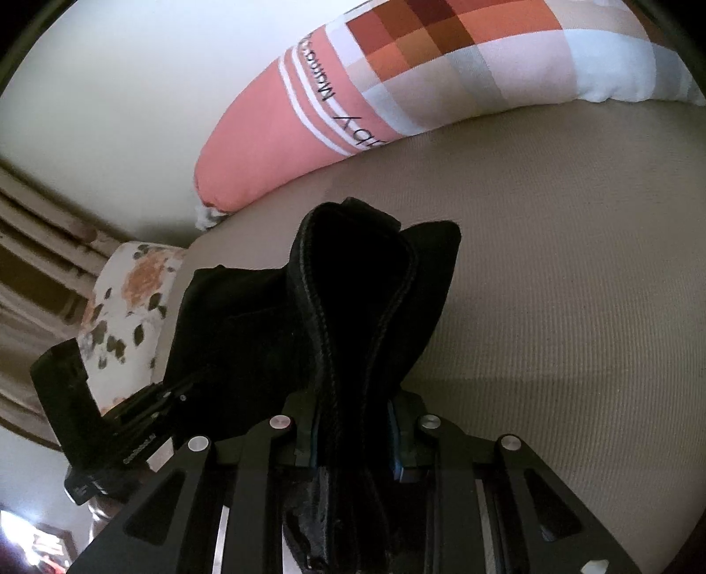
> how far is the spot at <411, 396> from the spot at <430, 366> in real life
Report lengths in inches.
around 3.0 inches
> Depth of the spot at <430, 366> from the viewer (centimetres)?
around 16.2 centimetres
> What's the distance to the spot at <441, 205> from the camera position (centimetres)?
around 20.0 centimetres
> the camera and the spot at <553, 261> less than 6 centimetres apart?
nope
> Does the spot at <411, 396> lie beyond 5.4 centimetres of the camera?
yep
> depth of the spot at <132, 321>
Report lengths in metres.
around 0.527 metres
